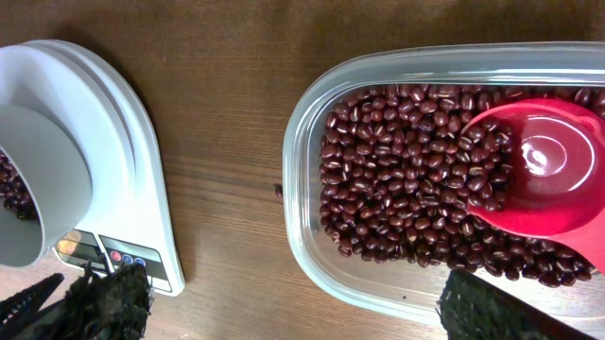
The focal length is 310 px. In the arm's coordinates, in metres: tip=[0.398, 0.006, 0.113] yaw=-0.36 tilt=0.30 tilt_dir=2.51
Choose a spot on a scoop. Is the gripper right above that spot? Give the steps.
Scoop: at (553, 212)
Where the gripper would land: (337, 195)
Gap right in the picture ≈ 0.092 m
Gap up in the picture ≈ 0.005 m (measured in the arm's xy plane; from this camera angle, the point appears below the landing spot)
Picture right, in the arm's axes = (cos(yaw), sin(yaw)) = (cos(-0.36), sin(-0.36)) = (0.936, -0.352)
Picture up, in the arm's axes = (-sin(yaw), cos(yaw)) = (0.352, 0.936)
Move = gap right · picture right + gap up · picture up = 0.092 · (0.936, -0.352) + 0.005 · (0.352, 0.936) = (0.088, -0.028) m
Goal = tip + move = (0.398, 0.006) + (0.088, -0.028) = (0.486, -0.022) m
Length of the move = √(0.088² + (-0.028)²) = 0.092 m
Lined up (within 0.02 m)? 0.092 ≥ 0.02, so no
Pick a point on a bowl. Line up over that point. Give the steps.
Bowl: at (41, 151)
Where the gripper would land: (337, 195)
Gap right in the picture ≈ -0.183 m
Gap up in the picture ≈ 0.010 m
Picture right, in the arm's axes = (cos(yaw), sin(yaw)) = (cos(-0.36), sin(-0.36)) = (0.936, -0.352)
Picture up, in the arm's axes = (-sin(yaw), cos(yaw)) = (0.352, 0.936)
Move = gap right · picture right + gap up · picture up = -0.183 · (0.936, -0.352) + 0.010 · (0.352, 0.936) = (-0.168, 0.074) m
Goal = tip + move = (0.398, 0.006) + (-0.168, 0.074) = (0.230, 0.080) m
Length of the move = √((-0.168)² + 0.074²) = 0.184 m
Lined up to begin with (within 0.02 m)? 0.184 ≥ 0.02, so no
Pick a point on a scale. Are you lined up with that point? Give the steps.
Scale: at (60, 81)
Where the gripper would land: (337, 195)
Gap right in the picture ≈ -0.194 m
Gap up in the picture ≈ 0.050 m
Picture right, in the arm's axes = (cos(yaw), sin(yaw)) = (cos(-0.36), sin(-0.36)) = (0.936, -0.352)
Picture up, in the arm's axes = (-sin(yaw), cos(yaw)) = (0.352, 0.936)
Move = gap right · picture right + gap up · picture up = -0.194 · (0.936, -0.352) + 0.050 · (0.352, 0.936) = (-0.164, 0.115) m
Goal = tip + move = (0.398, 0.006) + (-0.164, 0.115) = (0.234, 0.121) m
Length of the move = √((-0.164)² + 0.115²) = 0.200 m
Lined up (within 0.02 m)? 0.200 ≥ 0.02, so no
